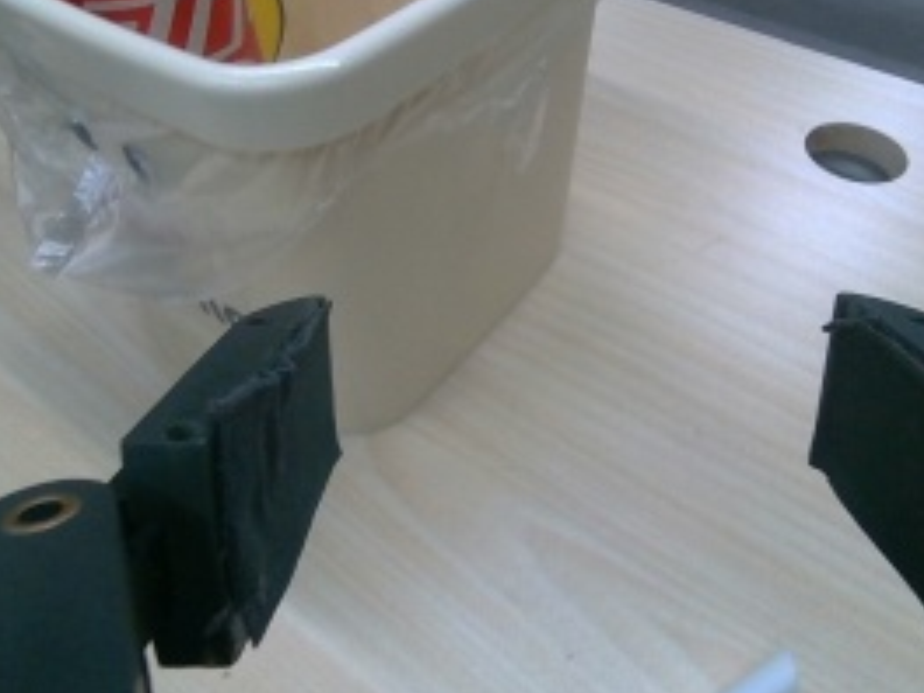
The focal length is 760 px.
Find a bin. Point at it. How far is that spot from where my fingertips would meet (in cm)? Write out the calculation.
Where the fingertips would meet: pixel (566, 331), depth ≈ 11.2 cm
Bin: pixel (344, 173), depth ≈ 17.9 cm
Ahead = object depth - fingertip depth = 17.9 - 11.2 = 6.7 cm
Right of the fingertips ≈ -4.7 cm
Down from the fingertips ≈ -3.3 cm
Distance = √(ahead² + right² + down²) = √(6.7² + (-4.7)² + (-3.3)²) = 8.8 cm
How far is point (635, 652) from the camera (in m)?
0.220
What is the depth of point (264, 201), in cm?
17.6
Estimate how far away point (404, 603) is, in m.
0.229
